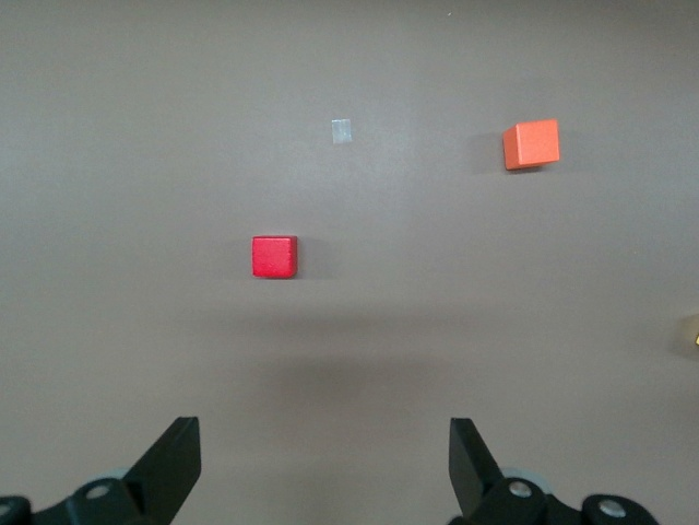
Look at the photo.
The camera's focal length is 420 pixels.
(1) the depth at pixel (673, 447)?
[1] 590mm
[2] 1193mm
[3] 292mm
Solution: [1] 590mm
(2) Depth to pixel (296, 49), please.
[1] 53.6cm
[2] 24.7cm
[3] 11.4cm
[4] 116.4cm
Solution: [1] 53.6cm
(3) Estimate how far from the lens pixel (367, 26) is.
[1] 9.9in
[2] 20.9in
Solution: [2] 20.9in
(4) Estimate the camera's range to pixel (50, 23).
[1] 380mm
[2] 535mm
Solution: [2] 535mm
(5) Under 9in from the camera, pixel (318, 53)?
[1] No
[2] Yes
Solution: [1] No
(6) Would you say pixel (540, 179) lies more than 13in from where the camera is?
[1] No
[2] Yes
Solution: [2] Yes
